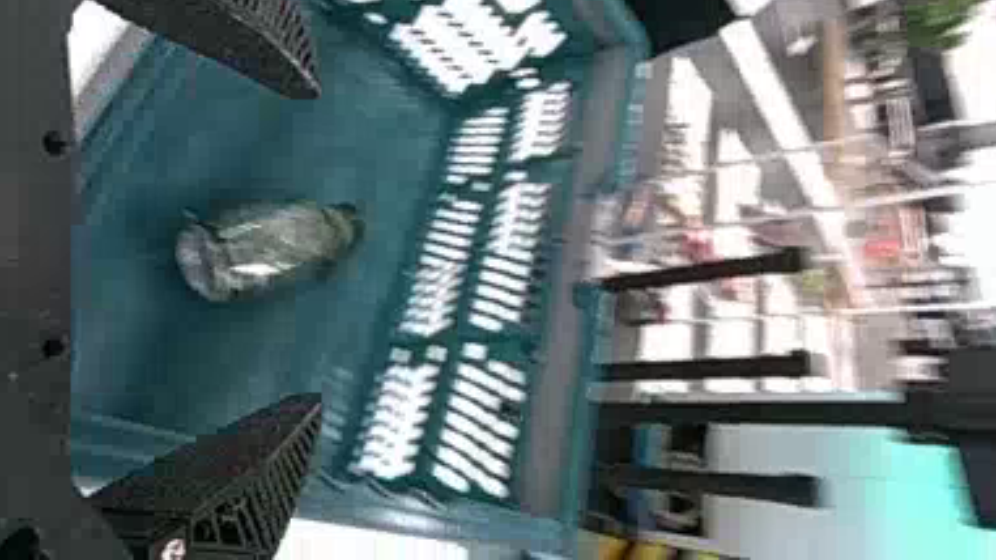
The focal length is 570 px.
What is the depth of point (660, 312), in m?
2.647
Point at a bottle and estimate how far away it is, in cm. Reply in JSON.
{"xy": [267, 249], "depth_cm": 40.7}
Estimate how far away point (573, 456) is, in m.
0.361
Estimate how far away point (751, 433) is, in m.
2.027
